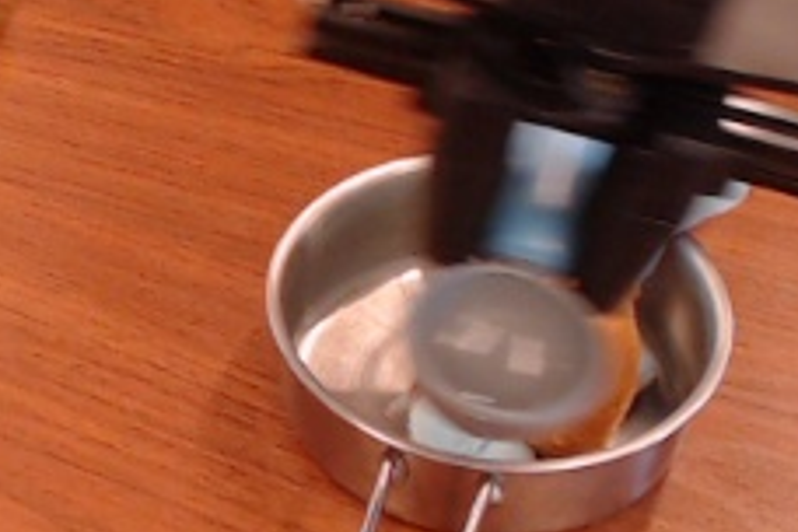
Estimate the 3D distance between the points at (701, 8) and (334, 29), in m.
0.063
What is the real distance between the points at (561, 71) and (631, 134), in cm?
1.6
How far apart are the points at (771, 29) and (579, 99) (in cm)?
3.3
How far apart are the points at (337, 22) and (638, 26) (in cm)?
5.2
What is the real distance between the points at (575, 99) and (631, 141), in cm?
1.3
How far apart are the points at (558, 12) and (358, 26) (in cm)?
3.7
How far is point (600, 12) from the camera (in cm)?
33.4
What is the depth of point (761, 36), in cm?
34.2
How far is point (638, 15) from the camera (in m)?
0.333
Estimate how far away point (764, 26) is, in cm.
34.4
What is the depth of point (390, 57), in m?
0.363
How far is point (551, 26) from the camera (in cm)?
33.9
